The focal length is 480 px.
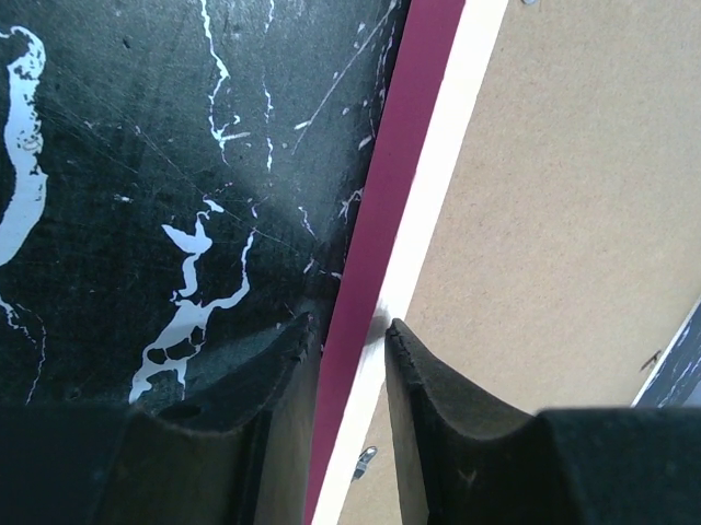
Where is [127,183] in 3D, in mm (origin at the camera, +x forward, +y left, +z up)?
(107, 50, 18)

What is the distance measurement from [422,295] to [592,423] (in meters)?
0.14

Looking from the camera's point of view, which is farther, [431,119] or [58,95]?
[431,119]

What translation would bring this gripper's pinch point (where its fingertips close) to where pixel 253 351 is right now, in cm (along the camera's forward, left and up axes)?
(0.3, 3.1, -0.9)

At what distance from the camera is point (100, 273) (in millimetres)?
113

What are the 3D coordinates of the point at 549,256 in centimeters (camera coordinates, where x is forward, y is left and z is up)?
(20.1, -8.5, 0.3)

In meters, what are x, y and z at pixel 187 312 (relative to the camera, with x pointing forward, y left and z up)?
(0.131, 0.045, -0.014)

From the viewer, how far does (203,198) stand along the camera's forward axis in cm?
11.8

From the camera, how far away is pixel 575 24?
0.473 feet

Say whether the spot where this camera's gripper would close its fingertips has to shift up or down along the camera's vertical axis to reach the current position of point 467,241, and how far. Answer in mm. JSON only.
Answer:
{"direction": "up", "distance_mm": 27}

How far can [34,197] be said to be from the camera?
98mm

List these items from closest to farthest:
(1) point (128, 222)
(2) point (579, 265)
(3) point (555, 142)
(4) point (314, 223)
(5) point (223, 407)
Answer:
(5) point (223, 407)
(1) point (128, 222)
(4) point (314, 223)
(3) point (555, 142)
(2) point (579, 265)

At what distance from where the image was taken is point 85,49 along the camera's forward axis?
0.299 feet

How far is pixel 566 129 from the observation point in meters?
0.17

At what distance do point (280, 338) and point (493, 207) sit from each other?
90 millimetres

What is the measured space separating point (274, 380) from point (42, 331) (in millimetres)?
62

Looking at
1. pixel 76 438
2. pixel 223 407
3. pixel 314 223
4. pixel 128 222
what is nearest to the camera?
pixel 76 438

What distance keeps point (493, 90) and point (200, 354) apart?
117 mm

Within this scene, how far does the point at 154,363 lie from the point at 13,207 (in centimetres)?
5.6

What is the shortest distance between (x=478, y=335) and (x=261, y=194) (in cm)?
11.8

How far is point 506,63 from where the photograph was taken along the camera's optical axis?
13.7cm

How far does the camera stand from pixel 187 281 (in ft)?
0.42

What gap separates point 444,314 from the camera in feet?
0.59

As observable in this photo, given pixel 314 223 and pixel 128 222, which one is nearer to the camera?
pixel 128 222

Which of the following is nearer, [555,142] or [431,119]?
[431,119]

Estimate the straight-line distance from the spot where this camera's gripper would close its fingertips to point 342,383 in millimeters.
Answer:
25

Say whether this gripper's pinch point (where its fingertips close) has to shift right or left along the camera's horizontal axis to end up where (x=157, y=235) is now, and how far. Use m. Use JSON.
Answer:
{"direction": "left", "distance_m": 0.047}
